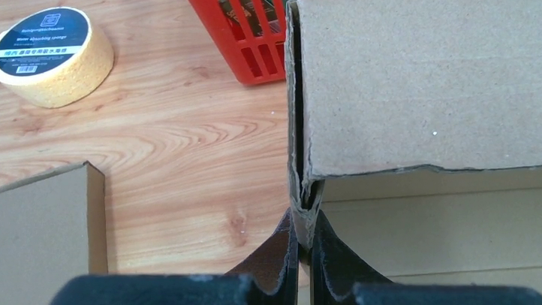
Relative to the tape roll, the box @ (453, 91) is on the right in the image.
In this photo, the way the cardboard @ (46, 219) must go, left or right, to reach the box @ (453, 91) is right.
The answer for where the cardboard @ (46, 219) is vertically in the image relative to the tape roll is down.
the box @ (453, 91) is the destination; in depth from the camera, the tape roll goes closer
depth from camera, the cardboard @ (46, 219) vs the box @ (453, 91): farther
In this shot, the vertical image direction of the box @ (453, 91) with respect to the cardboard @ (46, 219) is up.
